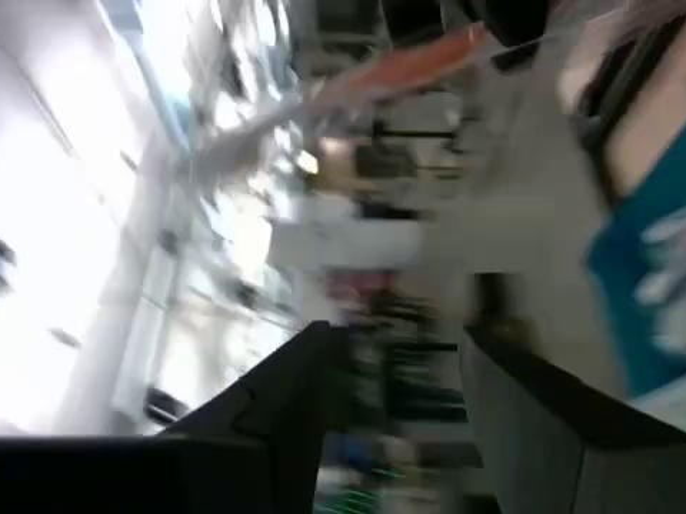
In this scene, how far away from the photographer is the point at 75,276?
8.375 feet

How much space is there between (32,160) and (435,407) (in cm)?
284.9

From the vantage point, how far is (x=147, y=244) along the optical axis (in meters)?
3.202

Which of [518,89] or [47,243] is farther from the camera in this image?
[518,89]

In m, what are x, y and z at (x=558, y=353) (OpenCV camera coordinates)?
(1.180, 0.529, 2.498)

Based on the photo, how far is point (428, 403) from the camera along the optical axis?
326.8 centimetres

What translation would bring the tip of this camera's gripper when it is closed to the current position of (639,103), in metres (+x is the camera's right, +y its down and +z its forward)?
(0.328, -0.196, 0.411)

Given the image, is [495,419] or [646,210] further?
[646,210]

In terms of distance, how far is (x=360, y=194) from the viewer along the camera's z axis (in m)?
4.488

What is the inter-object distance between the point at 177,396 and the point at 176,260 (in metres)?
0.990

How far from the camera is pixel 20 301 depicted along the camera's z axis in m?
2.224

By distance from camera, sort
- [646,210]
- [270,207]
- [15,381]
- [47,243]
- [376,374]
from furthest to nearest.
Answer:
[270,207]
[376,374]
[47,243]
[15,381]
[646,210]

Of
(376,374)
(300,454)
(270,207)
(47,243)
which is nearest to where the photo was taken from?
(300,454)

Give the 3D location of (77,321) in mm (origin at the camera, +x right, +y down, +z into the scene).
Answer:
(-1450, 356, 2545)

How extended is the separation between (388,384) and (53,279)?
7.235 ft

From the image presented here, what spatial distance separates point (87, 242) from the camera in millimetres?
2670

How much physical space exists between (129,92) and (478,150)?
9.053 ft

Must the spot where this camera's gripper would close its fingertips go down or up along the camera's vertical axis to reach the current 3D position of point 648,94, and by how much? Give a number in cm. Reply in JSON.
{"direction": "up", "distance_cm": 20.1}

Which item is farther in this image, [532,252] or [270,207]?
[270,207]

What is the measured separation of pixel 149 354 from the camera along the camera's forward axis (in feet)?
10.172

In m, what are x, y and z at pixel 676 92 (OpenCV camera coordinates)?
(0.341, -0.169, 0.462)

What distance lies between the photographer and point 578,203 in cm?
231.0

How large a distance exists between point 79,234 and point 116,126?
827mm

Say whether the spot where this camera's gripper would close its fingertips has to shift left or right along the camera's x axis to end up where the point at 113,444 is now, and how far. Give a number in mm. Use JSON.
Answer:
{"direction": "left", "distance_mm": 30}

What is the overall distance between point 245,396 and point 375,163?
14.871 ft

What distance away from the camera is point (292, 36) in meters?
4.477

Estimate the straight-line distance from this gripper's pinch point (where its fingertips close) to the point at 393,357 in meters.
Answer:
3.465
